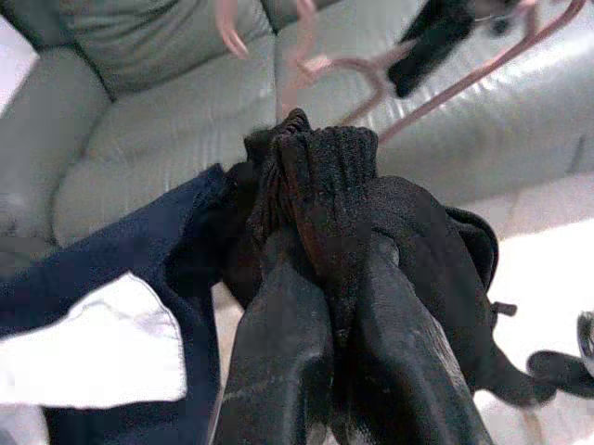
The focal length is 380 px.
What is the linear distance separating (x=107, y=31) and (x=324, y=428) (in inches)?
44.11

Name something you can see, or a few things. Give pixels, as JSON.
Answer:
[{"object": "pink hanger", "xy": [375, 70]}]

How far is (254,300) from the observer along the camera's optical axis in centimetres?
6.7

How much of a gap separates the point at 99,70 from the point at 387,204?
1.132 metres

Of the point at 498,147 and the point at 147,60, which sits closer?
the point at 498,147

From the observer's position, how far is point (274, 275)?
0.225ft

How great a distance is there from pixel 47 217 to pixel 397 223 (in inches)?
35.26

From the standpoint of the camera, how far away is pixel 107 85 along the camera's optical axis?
1029 mm

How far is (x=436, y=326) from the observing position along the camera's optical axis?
0.061 meters

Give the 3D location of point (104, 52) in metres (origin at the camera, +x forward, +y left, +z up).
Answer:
(0.963, 0.503, 0.438)

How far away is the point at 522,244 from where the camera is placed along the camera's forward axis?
0.845 m

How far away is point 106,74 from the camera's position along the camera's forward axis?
1006 mm

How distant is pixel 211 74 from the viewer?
0.925 meters

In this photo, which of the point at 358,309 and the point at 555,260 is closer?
the point at 358,309

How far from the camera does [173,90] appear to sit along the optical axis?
94.7 centimetres

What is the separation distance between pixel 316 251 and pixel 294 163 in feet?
0.064

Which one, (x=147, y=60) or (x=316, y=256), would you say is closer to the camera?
(x=316, y=256)

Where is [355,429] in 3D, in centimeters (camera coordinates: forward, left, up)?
(6.4, -1.0, -3.6)
